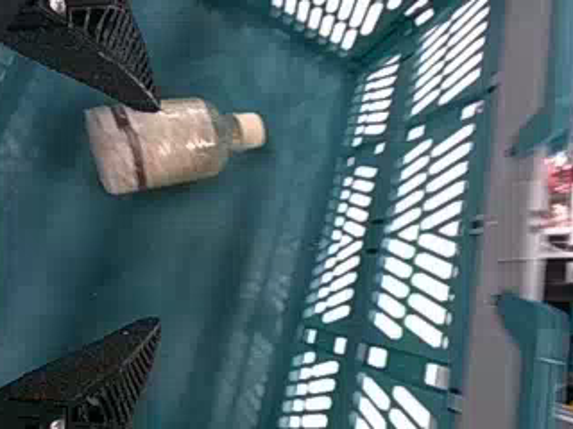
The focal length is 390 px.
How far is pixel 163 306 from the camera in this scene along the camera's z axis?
33.4cm

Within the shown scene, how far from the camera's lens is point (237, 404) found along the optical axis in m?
0.347

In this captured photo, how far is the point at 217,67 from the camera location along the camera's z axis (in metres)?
0.380

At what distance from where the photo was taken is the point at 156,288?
33.4 cm

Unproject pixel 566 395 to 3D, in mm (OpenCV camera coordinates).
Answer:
(1219, 793, 1589)

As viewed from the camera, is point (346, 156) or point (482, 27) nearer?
point (482, 27)

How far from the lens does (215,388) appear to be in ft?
1.124

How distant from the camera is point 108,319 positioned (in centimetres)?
31.8

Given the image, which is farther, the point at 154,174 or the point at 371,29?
the point at 371,29

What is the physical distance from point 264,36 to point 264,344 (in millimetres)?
307

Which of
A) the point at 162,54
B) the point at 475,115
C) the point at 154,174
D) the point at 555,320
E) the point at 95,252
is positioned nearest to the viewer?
the point at 555,320

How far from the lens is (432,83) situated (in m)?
0.297

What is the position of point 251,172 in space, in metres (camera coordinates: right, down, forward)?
(-0.033, -0.041, 0.380)

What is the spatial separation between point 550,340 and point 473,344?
0.038 meters

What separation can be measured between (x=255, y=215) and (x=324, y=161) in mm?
99

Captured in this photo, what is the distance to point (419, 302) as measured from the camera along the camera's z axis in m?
0.236

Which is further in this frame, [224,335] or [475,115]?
[224,335]

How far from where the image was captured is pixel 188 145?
287mm

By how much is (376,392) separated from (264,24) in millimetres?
359

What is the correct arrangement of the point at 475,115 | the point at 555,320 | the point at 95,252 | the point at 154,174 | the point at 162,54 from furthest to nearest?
the point at 162,54
the point at 95,252
the point at 154,174
the point at 475,115
the point at 555,320

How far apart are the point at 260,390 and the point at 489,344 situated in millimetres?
234

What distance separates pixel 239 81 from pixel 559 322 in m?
0.332

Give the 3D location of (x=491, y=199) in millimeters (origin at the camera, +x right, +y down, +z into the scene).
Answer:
(115, -9, 208)
